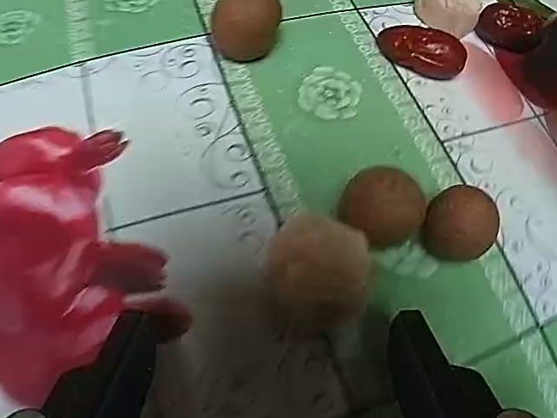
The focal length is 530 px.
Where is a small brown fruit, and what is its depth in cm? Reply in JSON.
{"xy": [246, 14], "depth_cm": 15.9}
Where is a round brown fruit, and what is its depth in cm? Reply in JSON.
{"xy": [385, 204], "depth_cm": 12.9}
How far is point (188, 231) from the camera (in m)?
0.141
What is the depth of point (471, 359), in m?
0.127
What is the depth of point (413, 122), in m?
0.167
